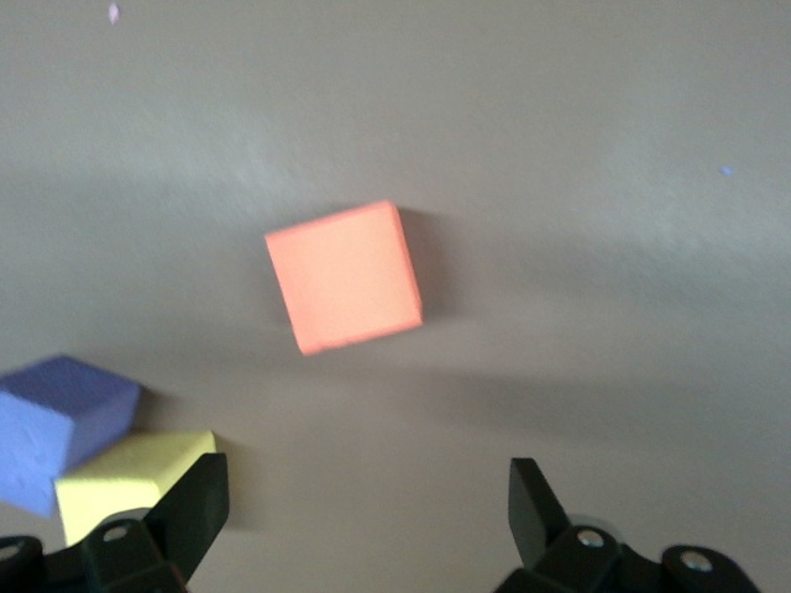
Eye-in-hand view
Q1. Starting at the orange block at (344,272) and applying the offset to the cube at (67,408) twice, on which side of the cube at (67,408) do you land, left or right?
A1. Left.

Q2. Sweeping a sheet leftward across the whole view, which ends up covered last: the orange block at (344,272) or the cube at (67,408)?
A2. The cube.

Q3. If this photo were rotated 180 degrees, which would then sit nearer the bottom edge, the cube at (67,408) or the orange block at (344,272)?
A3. The orange block.

